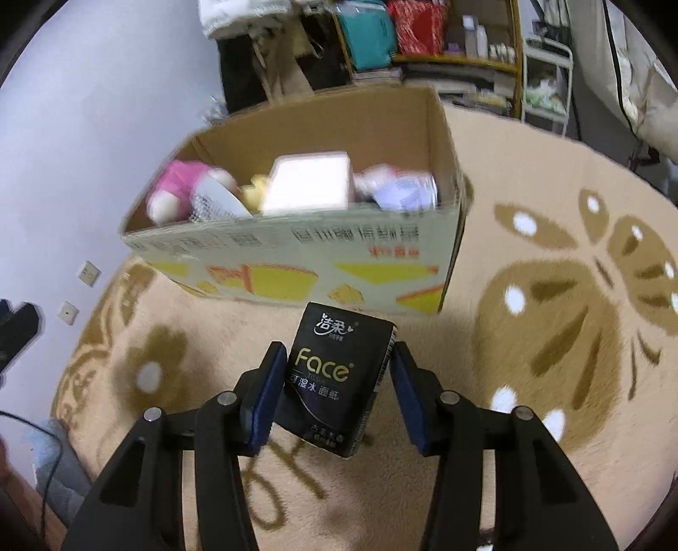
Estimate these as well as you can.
Q: distance camera the spot at (487, 152)
Tell me briefly.
A: 268 mm or so.
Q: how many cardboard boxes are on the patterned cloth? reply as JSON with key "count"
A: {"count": 1}
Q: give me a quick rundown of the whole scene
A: A two-jaw gripper is in the foreground with a small black tissue pack between its fingers, over a beige cloth with brown floral patterns. Behind it sits a cardboard box with a few items inside, including something pink and white and a white block-like item. Shelves with assorted household stuff are in the background, with a pale wall on the left.
Q: What's the distance from my viewpoint to the spot at (287, 191)? Tell me briefly.
A: It's 150 mm away.
Q: Is the spot at (187, 473) or is the glossy black tissue pack at (337, 384) the farther one from the camera? Tell me briefly.
A: The spot at (187, 473) is further.
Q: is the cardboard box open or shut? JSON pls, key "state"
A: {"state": "open"}
